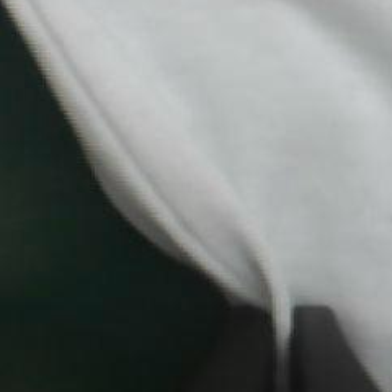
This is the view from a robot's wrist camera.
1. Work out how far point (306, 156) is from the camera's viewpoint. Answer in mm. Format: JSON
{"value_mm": 115}
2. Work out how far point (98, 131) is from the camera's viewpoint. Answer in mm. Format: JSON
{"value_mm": 114}
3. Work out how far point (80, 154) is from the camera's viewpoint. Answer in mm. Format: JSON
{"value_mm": 115}
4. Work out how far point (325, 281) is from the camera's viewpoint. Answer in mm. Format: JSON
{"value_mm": 115}
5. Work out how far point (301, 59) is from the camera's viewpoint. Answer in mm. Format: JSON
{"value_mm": 114}
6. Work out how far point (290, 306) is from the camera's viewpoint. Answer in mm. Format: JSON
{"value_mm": 115}
